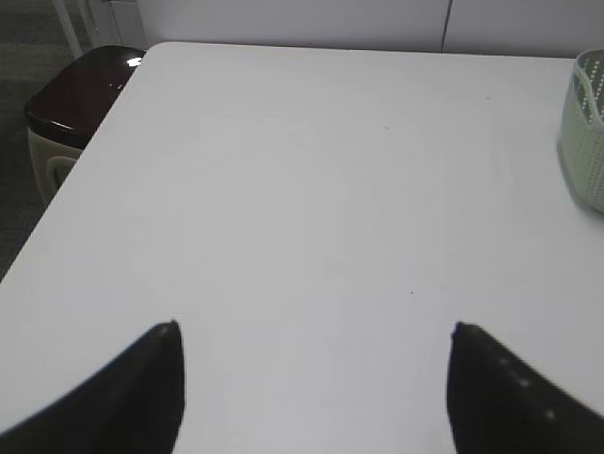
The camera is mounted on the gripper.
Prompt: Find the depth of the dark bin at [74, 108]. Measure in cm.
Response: 80.0

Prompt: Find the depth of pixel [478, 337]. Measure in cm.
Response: 10.9

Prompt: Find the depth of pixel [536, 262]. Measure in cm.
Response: 42.3

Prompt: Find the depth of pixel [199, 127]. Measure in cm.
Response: 52.5

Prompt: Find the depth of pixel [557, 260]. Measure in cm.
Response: 42.6

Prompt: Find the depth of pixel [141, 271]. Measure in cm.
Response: 40.3

